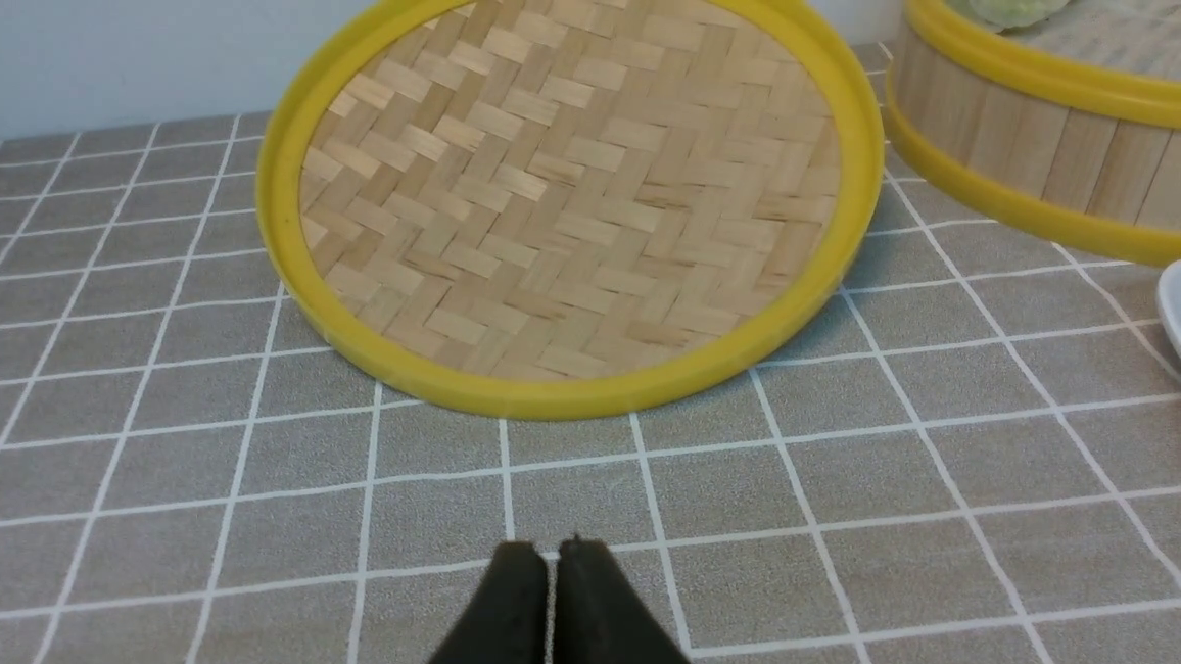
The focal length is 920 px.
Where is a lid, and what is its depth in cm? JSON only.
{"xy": [578, 203], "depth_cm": 39.3}
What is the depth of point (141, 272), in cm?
42.4
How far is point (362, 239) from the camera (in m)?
0.387
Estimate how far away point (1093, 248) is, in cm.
37.8
